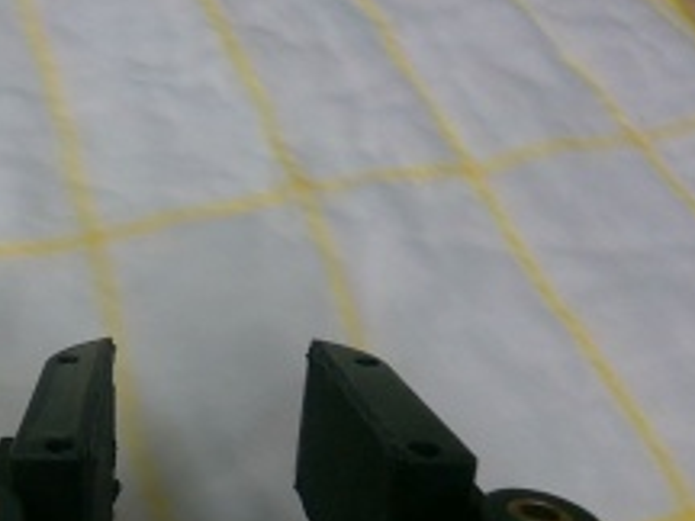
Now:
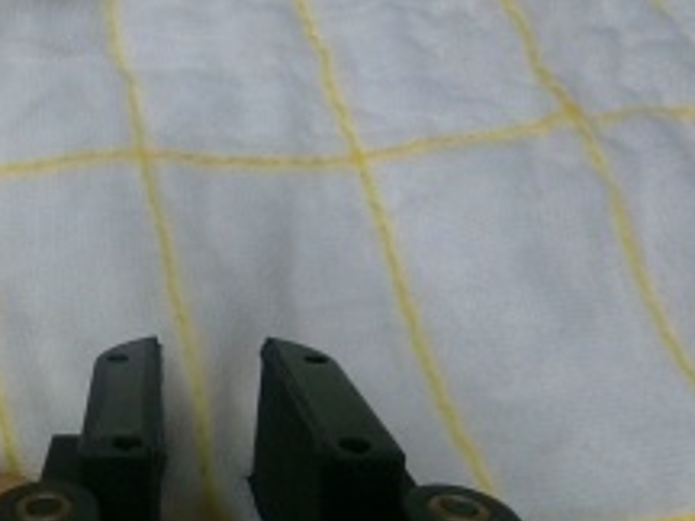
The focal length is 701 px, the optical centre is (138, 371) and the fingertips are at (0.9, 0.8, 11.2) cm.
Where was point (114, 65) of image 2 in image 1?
out of view
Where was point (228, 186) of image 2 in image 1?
out of view
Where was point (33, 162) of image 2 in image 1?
out of view
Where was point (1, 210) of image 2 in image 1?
out of view
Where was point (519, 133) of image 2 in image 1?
[252, 205]
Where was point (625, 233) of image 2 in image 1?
[346, 304]
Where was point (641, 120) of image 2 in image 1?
[369, 187]
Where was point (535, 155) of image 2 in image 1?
[263, 229]
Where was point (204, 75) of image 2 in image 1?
out of view
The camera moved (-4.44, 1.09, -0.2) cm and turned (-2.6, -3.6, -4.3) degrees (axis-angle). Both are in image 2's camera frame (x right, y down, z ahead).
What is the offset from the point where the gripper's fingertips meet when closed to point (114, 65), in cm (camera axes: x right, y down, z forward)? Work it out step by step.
Match in image 1: out of view, so can't triangulate
Depth by eye ≈ 15.3 cm
Right of the camera = (x - centre x) * depth / focal length = (114 - 138) * 15.3 / 701 = -0.5 cm
Down from the camera = (y - centre y) * depth / focal length = (65 - 371) * 15.3 / 701 = -6.7 cm
Offset = (right, down, depth) - fingertips = (-0.5, -6.7, 15.3) - (0.9, 0.8, 11.2) = (-1.4, -7.5, 4.1) cm
Would closing now pinch that exact spot? no
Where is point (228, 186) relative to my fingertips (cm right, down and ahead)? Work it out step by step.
Match in image 1: out of view, so can't triangulate
Depth by eye ≈ 14.0 cm
Right of the camera = (x - centre x) * depth / focal length = (228 - 138) * 14.0 / 701 = 1.8 cm
Down from the camera = (y - centre y) * depth / focal length = (186 - 371) * 14.0 / 701 = -3.7 cm
Offset = (right, down, depth) - fingertips = (1.8, -3.7, 14.0) - (0.9, 0.8, 11.2) = (0.9, -4.5, 2.8) cm
Would closing now pinch that exact spot? no
